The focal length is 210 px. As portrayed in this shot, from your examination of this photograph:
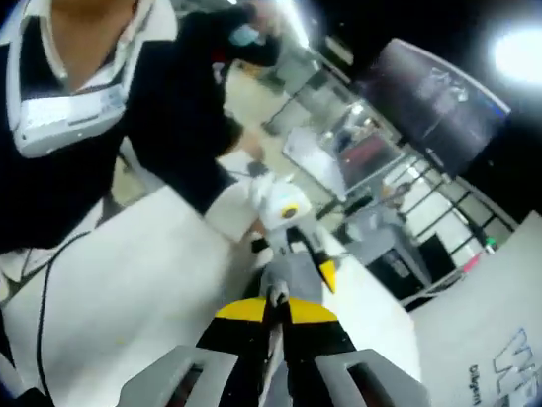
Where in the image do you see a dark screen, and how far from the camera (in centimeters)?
(436,104), 45.8 centimeters

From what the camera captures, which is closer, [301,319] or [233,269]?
[301,319]

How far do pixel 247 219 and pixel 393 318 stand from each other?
2.508 feet

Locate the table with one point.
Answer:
(139, 282)

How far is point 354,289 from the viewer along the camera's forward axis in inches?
24.29

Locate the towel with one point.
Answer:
(283, 274)

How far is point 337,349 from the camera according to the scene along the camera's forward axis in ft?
0.203

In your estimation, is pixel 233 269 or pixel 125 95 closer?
pixel 125 95

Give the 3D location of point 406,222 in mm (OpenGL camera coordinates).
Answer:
(1745, -246, -2318)

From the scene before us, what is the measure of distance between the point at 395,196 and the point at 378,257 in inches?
47.54

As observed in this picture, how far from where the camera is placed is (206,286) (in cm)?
31.3

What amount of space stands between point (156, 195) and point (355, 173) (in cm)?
60.4

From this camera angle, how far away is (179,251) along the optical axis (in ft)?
1.056

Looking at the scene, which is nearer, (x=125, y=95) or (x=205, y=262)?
(x=125, y=95)

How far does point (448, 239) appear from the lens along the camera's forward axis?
2.908m

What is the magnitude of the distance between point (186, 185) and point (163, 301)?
22.5cm

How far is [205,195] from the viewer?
0.389 metres

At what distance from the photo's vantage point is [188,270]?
0.310 metres

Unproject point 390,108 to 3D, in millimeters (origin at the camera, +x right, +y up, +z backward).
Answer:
(420, 334, -601)

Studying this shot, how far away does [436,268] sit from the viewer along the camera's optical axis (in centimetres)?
258.1

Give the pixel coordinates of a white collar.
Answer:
[157, 17]
